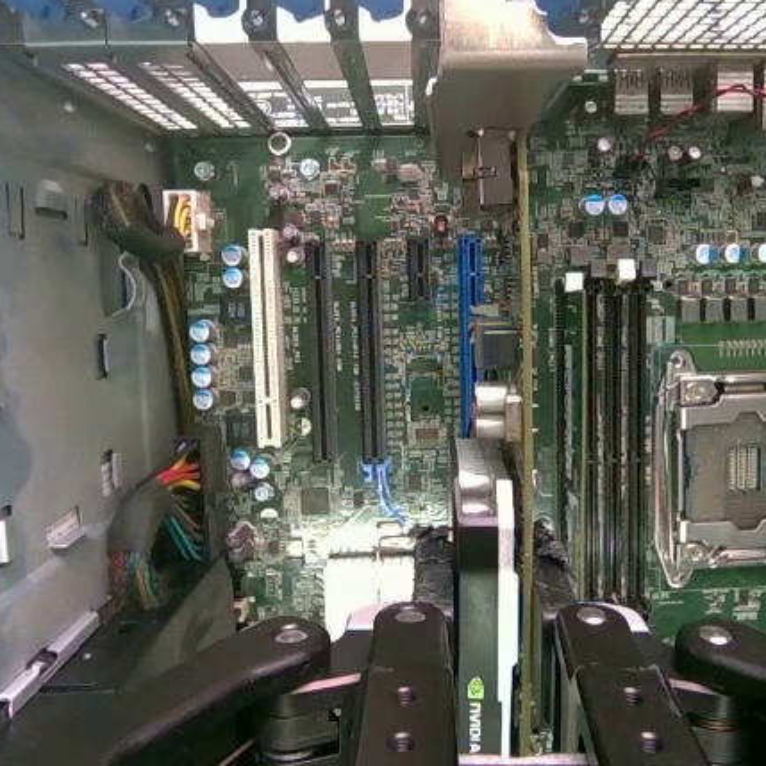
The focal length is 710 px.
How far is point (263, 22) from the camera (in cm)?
17.4
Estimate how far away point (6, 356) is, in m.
0.176
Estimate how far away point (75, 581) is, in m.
0.205
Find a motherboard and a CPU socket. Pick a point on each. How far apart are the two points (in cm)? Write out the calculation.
Motherboard: pixel (738, 306), depth ≈ 28.9 cm
CPU socket: pixel (738, 436), depth ≈ 29.8 cm
Difference in the image plane ≈ 5.5 cm
Depth difference = 29.8 − 28.9 = 0.9 cm
Straight-line distance = √(difference in the image plane² + depth difference²) = √(5.5² + 0.9²) = 5.6 cm
